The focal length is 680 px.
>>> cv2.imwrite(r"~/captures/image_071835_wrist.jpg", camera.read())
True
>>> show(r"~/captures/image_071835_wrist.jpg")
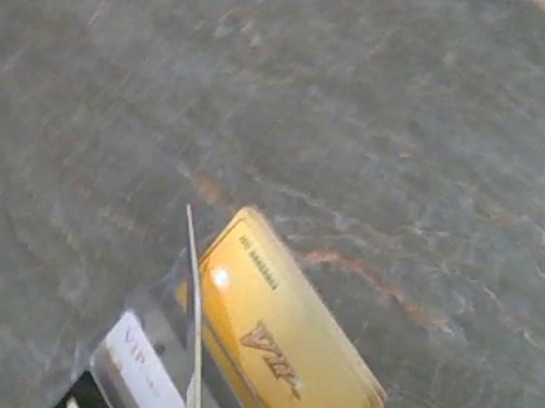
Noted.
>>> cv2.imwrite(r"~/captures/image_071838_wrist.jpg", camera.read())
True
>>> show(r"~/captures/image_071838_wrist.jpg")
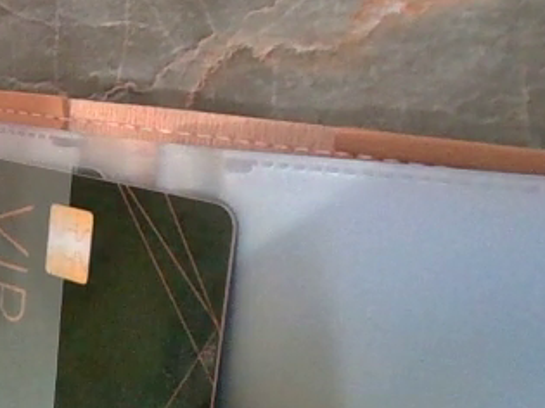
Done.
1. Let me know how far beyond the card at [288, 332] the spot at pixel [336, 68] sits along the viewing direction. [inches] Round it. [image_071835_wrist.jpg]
8
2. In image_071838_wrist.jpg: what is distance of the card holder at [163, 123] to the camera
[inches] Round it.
4
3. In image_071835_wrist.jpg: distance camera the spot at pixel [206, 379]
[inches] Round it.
11
